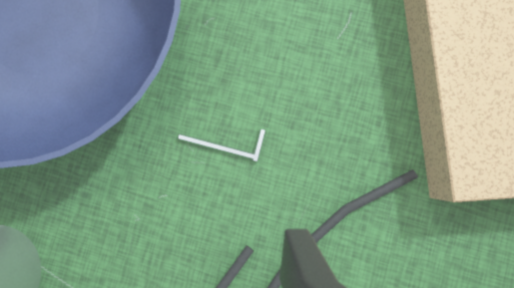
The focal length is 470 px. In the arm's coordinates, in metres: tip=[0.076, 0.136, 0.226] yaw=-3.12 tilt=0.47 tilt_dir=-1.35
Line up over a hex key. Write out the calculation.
Hex key: pixel (228, 149)
Spot straight below the gripper: (182, 202)
Gap right in the picture: about 0.026 m
Gap up in the picture: about 0.030 m
Picture right, in the arm's axes = (cos(yaw), sin(yaw)) = (cos(-3.12), sin(-3.12)) = (-1.000, -0.022)
Picture up, in the arm's axes = (-sin(yaw), cos(yaw)) = (0.022, -1.000)
Move = gap right * picture right + gap up * picture up = 0.026 * (-1.000, -0.022) + 0.030 * (0.022, -1.000) = (-0.025, -0.031) m
New position = tip + move = (0.076, 0.136) + (-0.025, -0.031) = (0.051, 0.105) m
Distance to move = sqrt((-0.025)^2 + (-0.031)^2) = 0.040 m
Already lined up (within 0.02 m)? 0.040 >= 0.02, so no
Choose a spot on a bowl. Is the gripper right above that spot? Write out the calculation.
Bowl: pixel (9, 9)
Spot straight below the gripper: (182, 202)
Gap right in the picture: about -0.109 m
Gap up in the picture: about 0.114 m
Picture right, in the arm's axes = (cos(yaw), sin(yaw)) = (cos(-3.12), sin(-3.12)) = (-1.000, -0.022)
Picture up, in the arm's axes = (-sin(yaw), cos(yaw)) = (0.022, -1.000)
Move = gap right * picture right + gap up * picture up = -0.109 * (-1.000, -0.022) + 0.114 * (0.022, -1.000) = (0.112, -0.112) m
New position = tip + move = (0.076, 0.136) + (0.112, -0.112) = (0.188, 0.024) m
Distance to move = sqrt(0.112^2 + (-0.112)^2) = 0.158 m
Lined up (within 0.02 m)? 0.158 >= 0.02, so no
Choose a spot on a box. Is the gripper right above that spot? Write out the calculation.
Box: pixel (512, 32)
Spot straight below the gripper: (182, 202)
Gap right in the picture: about 0.169 m
Gap up in the picture: about 0.090 m
Picture right, in the arm's axes = (cos(yaw), sin(yaw)) = (cos(-3.12), sin(-3.12)) = (-1.000, -0.022)
Picture up, in the arm's axes = (-sin(yaw), cos(yaw)) = (0.022, -1.000)
Move = gap right * picture right + gap up * picture up = 0.169 * (-1.000, -0.022) + 0.090 * (0.022, -1.000) = (-0.167, -0.094) m
New position = tip + move = (0.076, 0.136) + (-0.167, -0.094) = (-0.091, 0.042) m
Distance to move = sqrt((-0.167)^2 + (-0.094)^2) = 0.192 m
Lined up (within 0.02 m)? 0.192 >= 0.02, so no
